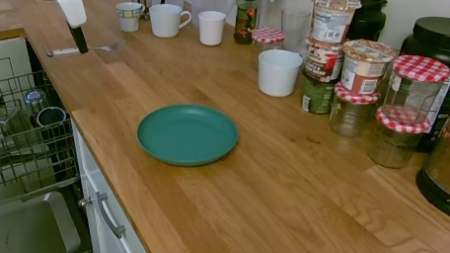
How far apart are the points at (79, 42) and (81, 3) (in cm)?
14.4
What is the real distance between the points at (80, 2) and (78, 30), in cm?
11.6
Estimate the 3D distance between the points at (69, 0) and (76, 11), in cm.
2.5
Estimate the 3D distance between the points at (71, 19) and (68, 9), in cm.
2.1
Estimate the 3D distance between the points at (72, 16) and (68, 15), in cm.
0.8
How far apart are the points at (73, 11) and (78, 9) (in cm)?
1.1
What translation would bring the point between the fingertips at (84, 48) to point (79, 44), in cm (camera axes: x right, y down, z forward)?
-0.6, -0.5, -2.4
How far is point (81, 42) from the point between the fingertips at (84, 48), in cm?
2.7
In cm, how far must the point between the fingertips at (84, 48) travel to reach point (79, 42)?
2.9
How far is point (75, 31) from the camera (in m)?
0.89
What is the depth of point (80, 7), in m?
0.79
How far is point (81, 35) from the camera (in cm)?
90.1
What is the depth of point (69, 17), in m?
0.79
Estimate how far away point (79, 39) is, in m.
0.91
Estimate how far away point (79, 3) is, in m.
0.78
